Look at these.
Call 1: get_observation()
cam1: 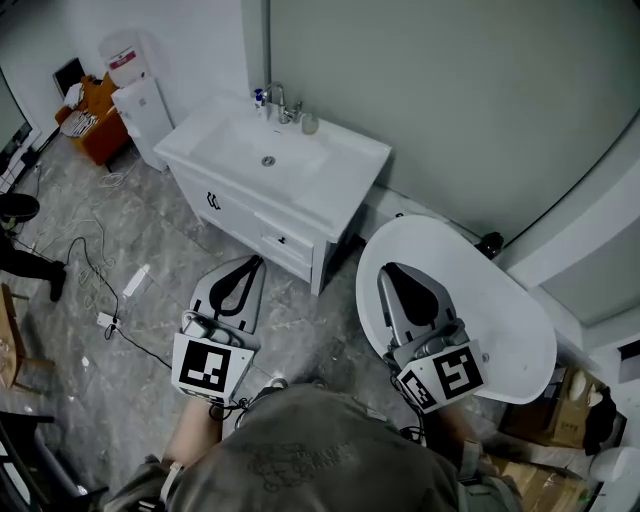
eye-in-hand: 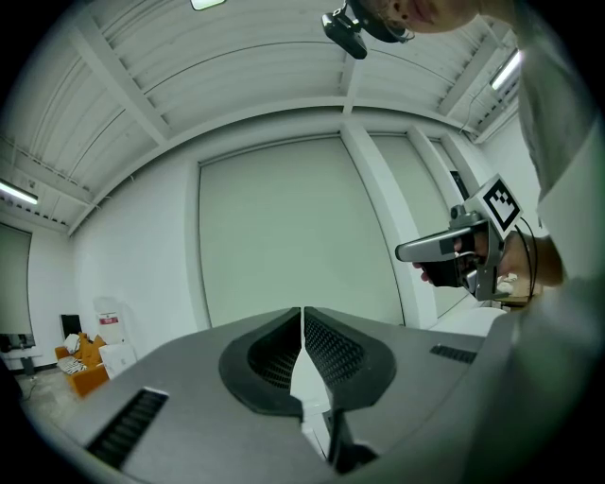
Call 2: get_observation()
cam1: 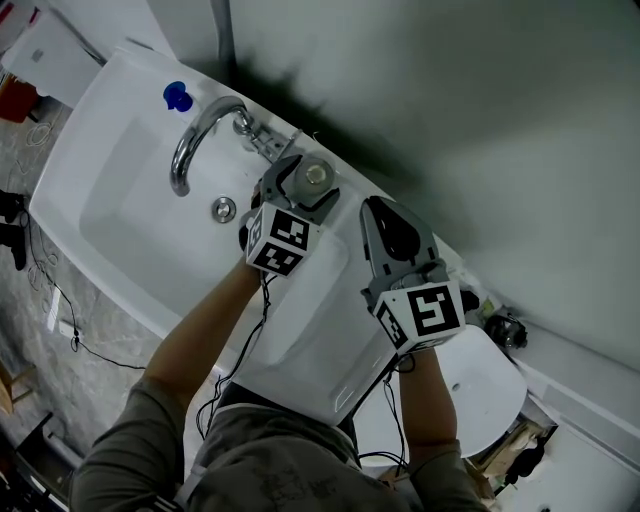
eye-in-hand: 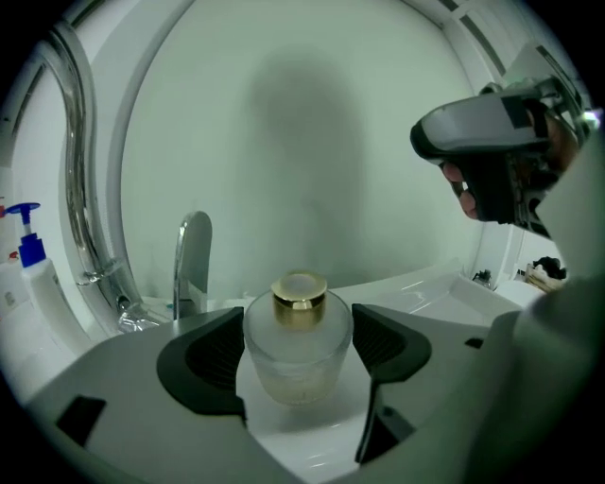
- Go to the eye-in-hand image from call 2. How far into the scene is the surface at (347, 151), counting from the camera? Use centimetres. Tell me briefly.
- Maybe 26.9 cm.
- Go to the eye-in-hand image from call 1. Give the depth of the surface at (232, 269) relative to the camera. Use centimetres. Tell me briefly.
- Somewhere near 102.1 cm.
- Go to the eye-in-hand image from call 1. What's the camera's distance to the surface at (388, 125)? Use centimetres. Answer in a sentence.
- That's 127.6 cm.
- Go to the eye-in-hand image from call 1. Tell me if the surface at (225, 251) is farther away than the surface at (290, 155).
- No.
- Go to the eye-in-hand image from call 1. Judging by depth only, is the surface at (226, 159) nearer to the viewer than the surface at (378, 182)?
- No.
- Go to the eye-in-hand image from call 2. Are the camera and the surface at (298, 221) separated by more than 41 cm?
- No.
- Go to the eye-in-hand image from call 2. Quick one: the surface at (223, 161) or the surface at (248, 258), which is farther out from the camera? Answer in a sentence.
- The surface at (248, 258), it's more distant.
